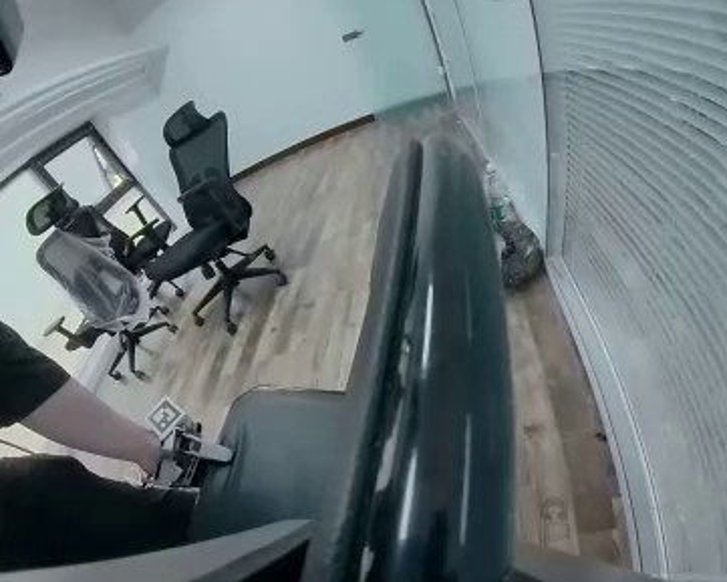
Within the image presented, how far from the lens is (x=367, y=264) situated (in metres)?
1.539

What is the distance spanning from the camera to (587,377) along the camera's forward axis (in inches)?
29.63

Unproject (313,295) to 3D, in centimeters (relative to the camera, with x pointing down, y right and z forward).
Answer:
(1.6, -25.1, 153.4)

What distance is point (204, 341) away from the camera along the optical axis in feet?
5.522

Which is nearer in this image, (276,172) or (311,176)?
(311,176)

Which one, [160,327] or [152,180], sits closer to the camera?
[160,327]

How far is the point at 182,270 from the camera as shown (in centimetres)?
143.1

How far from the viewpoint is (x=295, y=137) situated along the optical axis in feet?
11.747

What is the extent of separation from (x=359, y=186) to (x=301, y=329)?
1311 millimetres

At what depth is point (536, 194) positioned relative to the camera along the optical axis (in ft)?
3.612

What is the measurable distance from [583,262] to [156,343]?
97.76 inches

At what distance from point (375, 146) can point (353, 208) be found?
1.135 metres

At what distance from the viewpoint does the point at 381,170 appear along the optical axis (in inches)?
92.27

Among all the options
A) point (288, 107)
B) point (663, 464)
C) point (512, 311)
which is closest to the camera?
point (663, 464)

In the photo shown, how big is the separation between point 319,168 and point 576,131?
256.0 cm

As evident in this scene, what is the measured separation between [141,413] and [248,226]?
1.264 m

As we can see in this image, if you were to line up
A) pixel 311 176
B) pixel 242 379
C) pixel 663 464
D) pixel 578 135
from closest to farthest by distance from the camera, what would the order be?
1. pixel 663 464
2. pixel 578 135
3. pixel 242 379
4. pixel 311 176

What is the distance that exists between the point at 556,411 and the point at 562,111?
850mm

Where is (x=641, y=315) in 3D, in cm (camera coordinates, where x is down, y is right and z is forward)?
(1.7, 62.4, 53.9)

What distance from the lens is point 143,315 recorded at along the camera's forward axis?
181.4cm

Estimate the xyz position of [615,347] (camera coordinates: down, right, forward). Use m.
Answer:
(0.117, 0.689, 0.672)

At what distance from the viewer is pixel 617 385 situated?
635 mm
